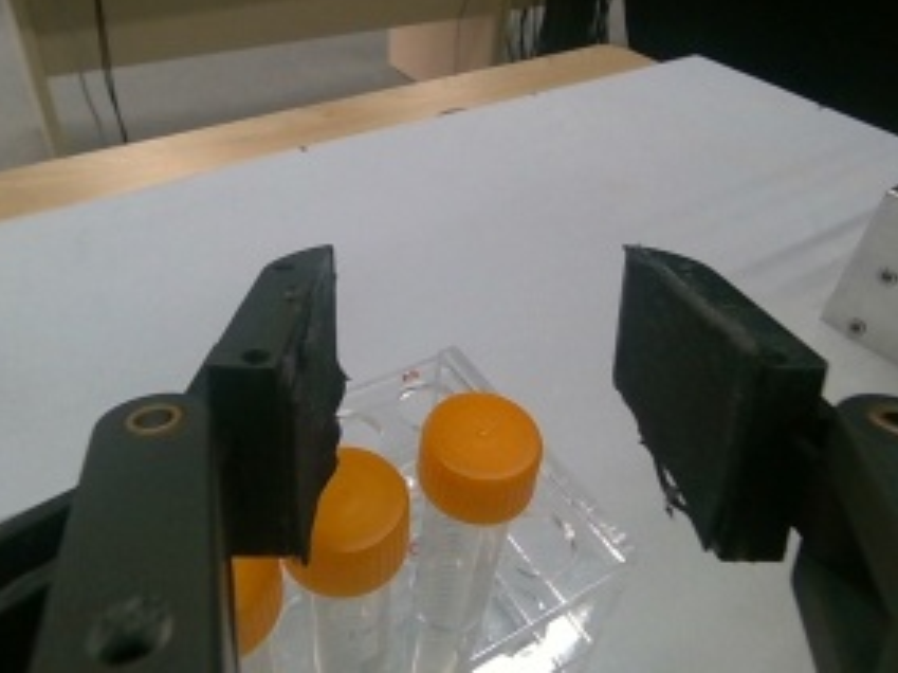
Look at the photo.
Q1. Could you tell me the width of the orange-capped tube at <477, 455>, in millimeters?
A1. Looks like 20 mm.

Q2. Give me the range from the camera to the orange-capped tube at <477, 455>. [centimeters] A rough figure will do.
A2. Roughly 11 cm from the viewpoint.

